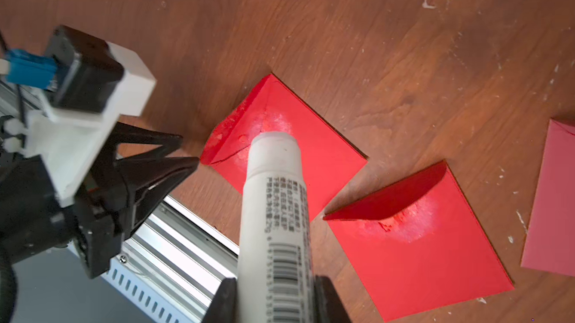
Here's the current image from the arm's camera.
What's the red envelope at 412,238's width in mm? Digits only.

110

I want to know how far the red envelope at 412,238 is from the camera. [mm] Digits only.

247

